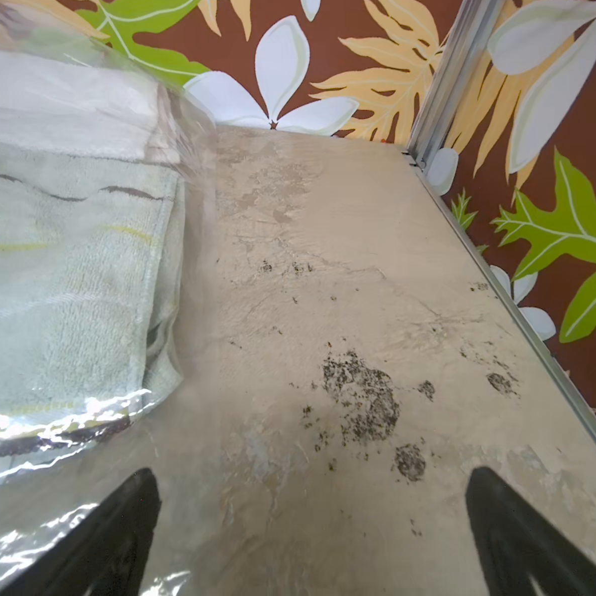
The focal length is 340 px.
The forward offset of the cream towel at (4, 275) from the gripper's fingertips along the approach axis is 10.0 cm.
In the camera picture, the vertical way to aim at the cream towel at (4, 275) is up.
With respect to the gripper tips, the lateral displacement of the cream towel at (4, 275) is 16.4 cm left.
